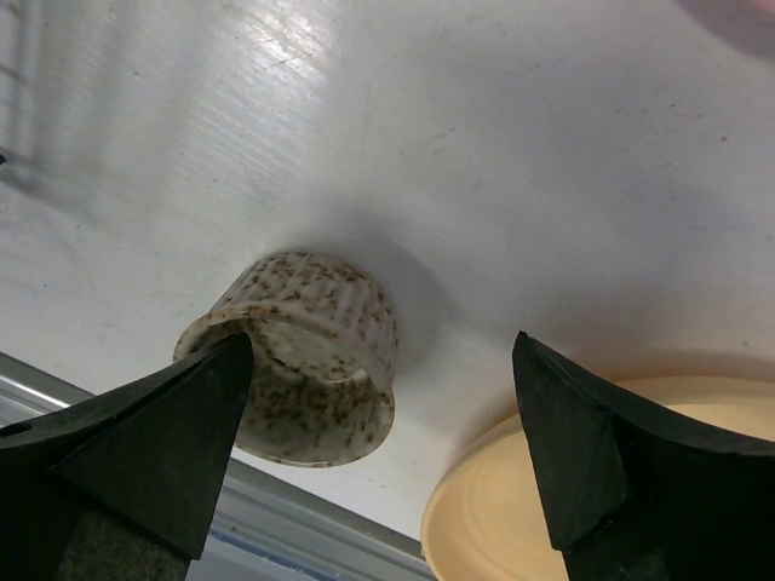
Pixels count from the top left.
What's the range from the camera to the speckled beige cup at (321, 327)?
[1] 7.9cm [2] 13.0cm [3] 21.3cm

[2] 13.0cm

What's the straight-line gap from fingertip to the yellow plate at (486, 533)?
[1] 53.1cm [2] 34.8cm [3] 22.8cm [4] 14.9cm

[4] 14.9cm

Relative to where the hand is now, is the speckled beige cup at (321, 327) left or right?
[1] right [2] left

[2] left

